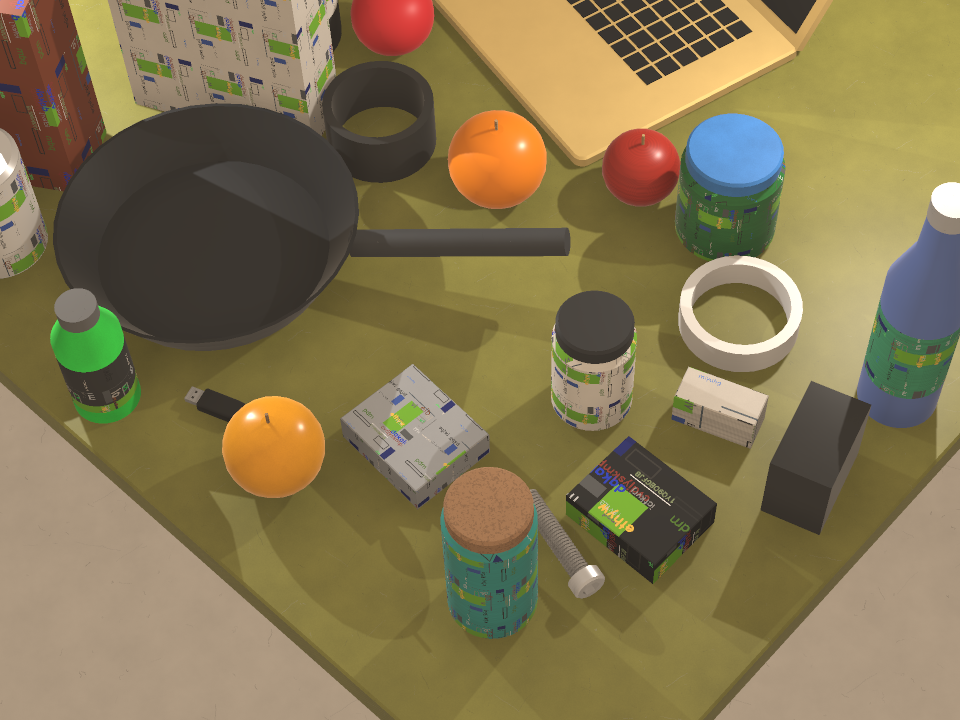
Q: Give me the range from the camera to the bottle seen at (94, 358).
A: 1.32 m
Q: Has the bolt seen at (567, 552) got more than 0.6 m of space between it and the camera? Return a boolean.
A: True
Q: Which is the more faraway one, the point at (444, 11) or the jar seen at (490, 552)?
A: The point at (444, 11)
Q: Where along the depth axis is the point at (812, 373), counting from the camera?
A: 1.39 m
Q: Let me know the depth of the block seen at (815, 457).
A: 1.28 m
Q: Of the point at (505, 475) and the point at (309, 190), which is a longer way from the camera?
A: The point at (309, 190)
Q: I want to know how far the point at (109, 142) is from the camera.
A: 1.48 m
